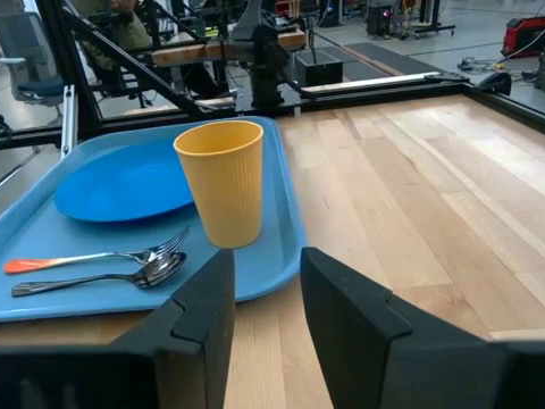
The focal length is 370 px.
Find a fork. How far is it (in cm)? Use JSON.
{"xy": [49, 263], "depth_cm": 37.0}
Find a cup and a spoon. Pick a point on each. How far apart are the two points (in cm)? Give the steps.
Cup: pixel (221, 183), depth: about 31.6 cm
Spoon: pixel (158, 272), depth: about 32.0 cm
Gap across the image: about 9.5 cm
Depth gap = 32.0 - 31.6 = 0.4 cm
Straight-line distance = sqrt(gap across the image^2 + depth gap^2) = sqrt(9.5^2 + 0.4^2) = 9.5 cm
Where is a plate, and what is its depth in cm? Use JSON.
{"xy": [131, 188], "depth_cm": 51.3}
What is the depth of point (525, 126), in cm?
52.6
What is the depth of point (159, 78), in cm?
72.9
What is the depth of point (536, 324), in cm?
24.6
